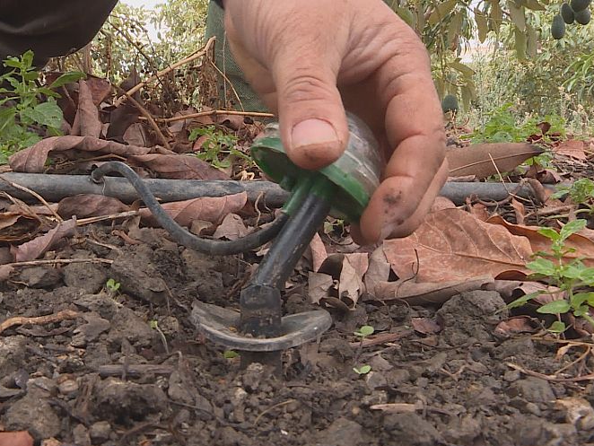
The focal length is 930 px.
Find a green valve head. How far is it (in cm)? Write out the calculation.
Position in the image: (339, 173)
Opposite edges: (251, 153), (379, 178)
Apparent size = sqrt((379 - 251)^2 + (178 - 153)^2) = 130 px
Physical size ≈ 4.8 cm
Depth = focal length * physical size / apparent size = 930 * 4.8 / 130 = 34.3 cm
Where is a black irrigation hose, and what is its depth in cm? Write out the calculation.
Position in the image: (175, 226)
Opposite edges: (92, 174), (254, 248)
Apparent size = sqrt((254 - 92)^2 + (248 - 174)^2) = 178 px
Physical size ≈ 7.3 cm
Depth = focal length * physical size / apparent size = 930 * 7.3 / 178 = 38.1 cm
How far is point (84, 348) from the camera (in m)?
0.344
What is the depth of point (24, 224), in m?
0.445
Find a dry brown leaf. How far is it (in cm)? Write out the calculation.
Position in the image: (457, 249)
Opposite edges: (385, 251), (530, 248)
Apparent size = sqrt((530 - 385)^2 + (251 - 248)^2) = 145 px
Physical size ≈ 6.7 cm
Depth = focal length * physical size / apparent size = 930 * 6.7 / 145 = 43.0 cm
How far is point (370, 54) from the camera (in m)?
0.393
